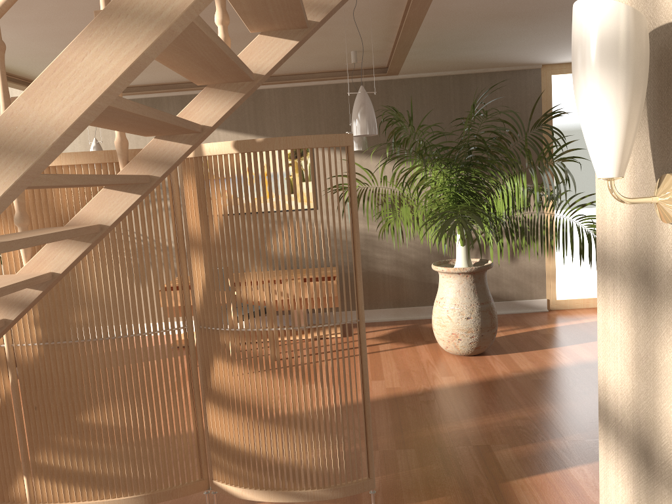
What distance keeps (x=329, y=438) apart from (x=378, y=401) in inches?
23.4

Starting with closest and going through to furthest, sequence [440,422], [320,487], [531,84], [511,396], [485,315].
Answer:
1. [320,487]
2. [440,422]
3. [511,396]
4. [485,315]
5. [531,84]

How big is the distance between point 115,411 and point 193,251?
2.50ft

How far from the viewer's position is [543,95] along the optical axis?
559 cm

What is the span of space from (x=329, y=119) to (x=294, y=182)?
3.49 metres

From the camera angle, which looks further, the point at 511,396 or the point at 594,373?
the point at 594,373

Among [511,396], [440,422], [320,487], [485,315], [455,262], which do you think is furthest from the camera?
[455,262]

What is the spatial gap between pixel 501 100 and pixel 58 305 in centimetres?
454

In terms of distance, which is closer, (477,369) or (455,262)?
(477,369)

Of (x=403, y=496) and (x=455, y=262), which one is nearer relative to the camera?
(x=403, y=496)

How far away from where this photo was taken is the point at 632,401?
1116mm

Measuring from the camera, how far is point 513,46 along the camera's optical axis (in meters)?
4.62

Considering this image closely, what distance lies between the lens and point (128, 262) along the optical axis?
2444mm

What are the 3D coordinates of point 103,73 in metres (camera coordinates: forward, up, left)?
(1.22, 0.37, 0.49)

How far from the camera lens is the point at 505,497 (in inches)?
103

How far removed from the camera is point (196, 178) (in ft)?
7.94

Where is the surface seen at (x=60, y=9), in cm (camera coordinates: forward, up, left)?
(317, 132, 150)

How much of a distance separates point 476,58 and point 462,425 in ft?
10.4

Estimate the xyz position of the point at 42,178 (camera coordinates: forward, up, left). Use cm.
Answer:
(142, 18, 71)

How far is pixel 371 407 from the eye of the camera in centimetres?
371

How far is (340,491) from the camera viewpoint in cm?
250

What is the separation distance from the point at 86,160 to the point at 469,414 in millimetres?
2539

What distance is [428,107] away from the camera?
5637mm
